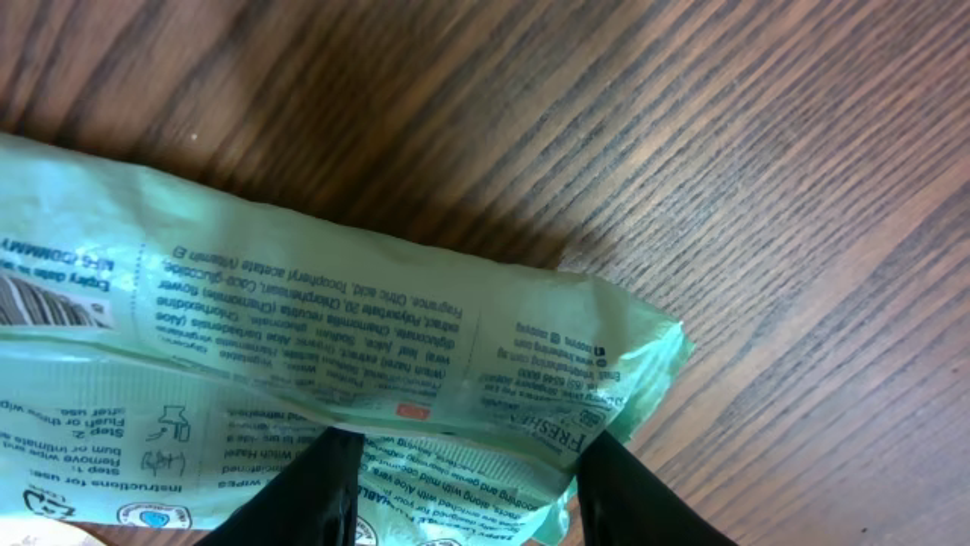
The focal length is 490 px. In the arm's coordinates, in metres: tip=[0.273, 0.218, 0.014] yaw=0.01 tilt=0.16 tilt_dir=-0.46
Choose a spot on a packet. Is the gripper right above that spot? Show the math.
Packet: pixel (231, 325)
Where the gripper would land: (479, 450)
Error right in the picture ~ -0.040 m
Error up in the picture ~ 0.030 m
Picture right, in the arm's axes = (cos(yaw), sin(yaw)) = (cos(0.01), sin(0.01)) = (1.000, 0.010)
Picture up, in the arm's axes = (-sin(yaw), cos(yaw)) = (-0.010, 1.000)
Move = error right * picture right + error up * picture up = -0.040 * (1.000, 0.010) + 0.030 * (-0.010, 1.000) = (-0.040, 0.030) m
Target = tip + move = (0.273, 0.218) + (-0.040, 0.030) = (0.233, 0.248) m
Distance to move = sqrt((-0.040)**2 + 0.030**2) = 0.050 m
Lined up (within 0.02 m)? 0.050 >= 0.02, so no
